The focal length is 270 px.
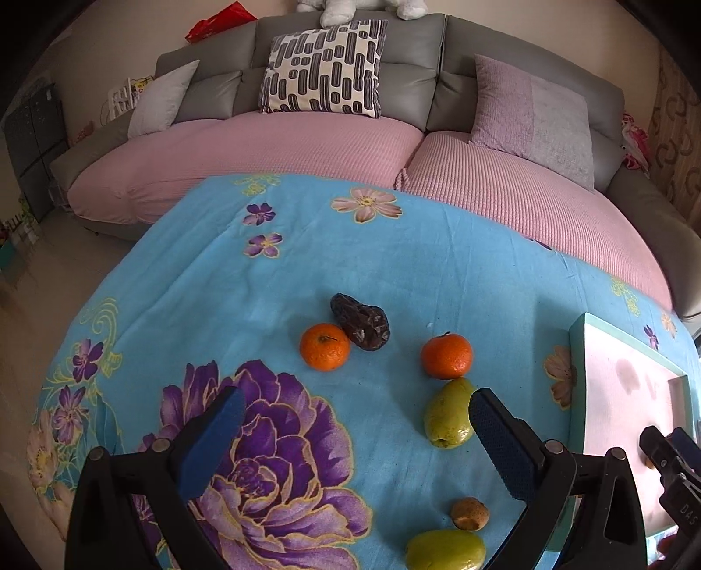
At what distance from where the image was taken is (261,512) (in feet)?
0.429

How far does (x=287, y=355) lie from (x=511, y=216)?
0.401 m

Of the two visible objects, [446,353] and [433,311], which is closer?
[446,353]

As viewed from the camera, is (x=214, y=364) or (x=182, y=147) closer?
(x=214, y=364)

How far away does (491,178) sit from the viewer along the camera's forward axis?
1.410 ft

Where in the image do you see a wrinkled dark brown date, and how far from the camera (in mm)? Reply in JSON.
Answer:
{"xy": [359, 321], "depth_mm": 194}

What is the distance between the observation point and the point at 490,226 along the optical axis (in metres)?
0.322

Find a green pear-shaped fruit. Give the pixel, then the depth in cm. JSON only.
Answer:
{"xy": [447, 415], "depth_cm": 15.3}

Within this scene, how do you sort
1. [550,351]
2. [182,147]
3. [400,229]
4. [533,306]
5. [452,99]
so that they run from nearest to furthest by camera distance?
[550,351] < [533,306] < [400,229] < [182,147] < [452,99]

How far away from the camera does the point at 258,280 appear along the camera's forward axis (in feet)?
0.806

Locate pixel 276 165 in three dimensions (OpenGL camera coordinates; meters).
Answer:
(-0.147, 0.267, -0.435)

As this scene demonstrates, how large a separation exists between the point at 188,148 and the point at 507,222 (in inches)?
30.36

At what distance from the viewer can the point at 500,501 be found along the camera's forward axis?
0.137 m

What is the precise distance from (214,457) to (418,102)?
3.234ft

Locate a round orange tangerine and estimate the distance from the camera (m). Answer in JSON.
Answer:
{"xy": [325, 346], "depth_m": 0.188}

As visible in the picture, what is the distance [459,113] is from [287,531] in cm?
100.8

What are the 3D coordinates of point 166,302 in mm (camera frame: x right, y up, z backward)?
(-188, 6, -220)

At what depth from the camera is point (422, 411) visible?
0.598ft

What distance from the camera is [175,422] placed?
6.24 inches

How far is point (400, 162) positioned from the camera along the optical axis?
1.719ft
